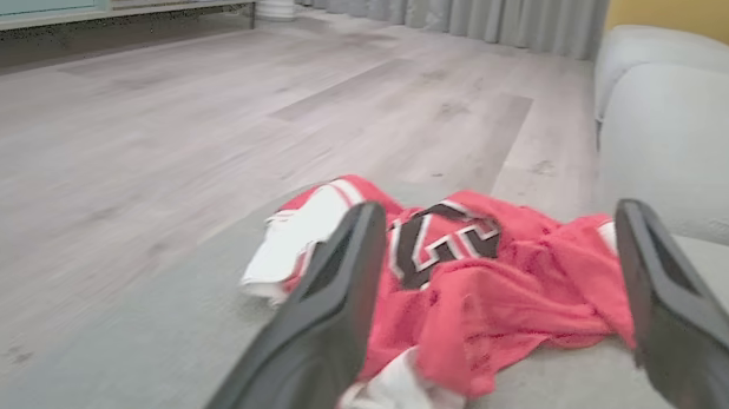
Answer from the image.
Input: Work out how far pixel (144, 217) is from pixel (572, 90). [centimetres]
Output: About 206.2 cm apart.
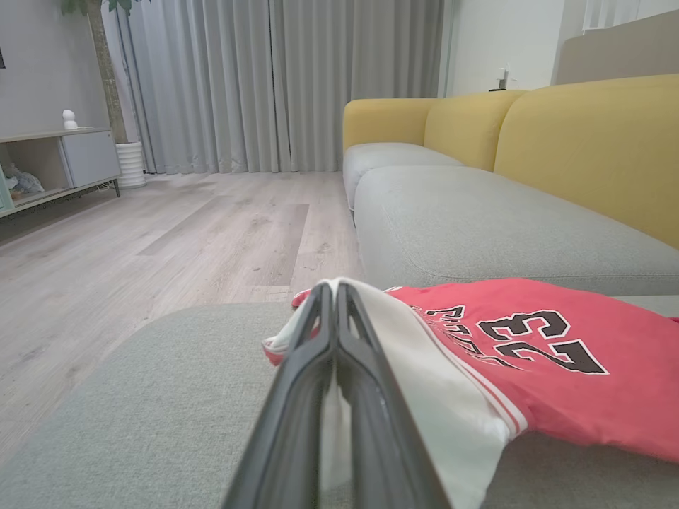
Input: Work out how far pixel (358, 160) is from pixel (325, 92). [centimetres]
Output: About 174.4 cm apart.
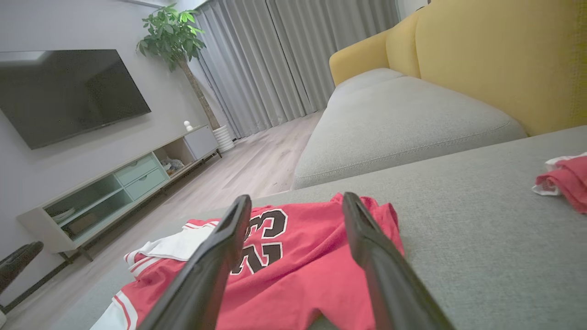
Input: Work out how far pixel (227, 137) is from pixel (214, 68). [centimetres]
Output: About 125.0 cm apart.
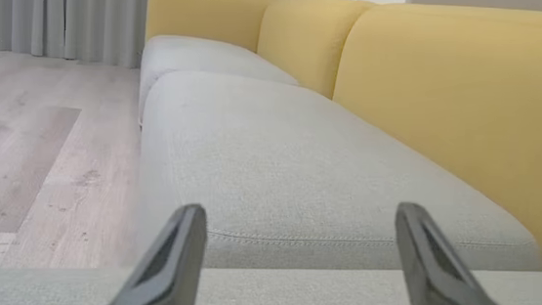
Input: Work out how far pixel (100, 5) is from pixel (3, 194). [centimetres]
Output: About 240.3 cm apart.
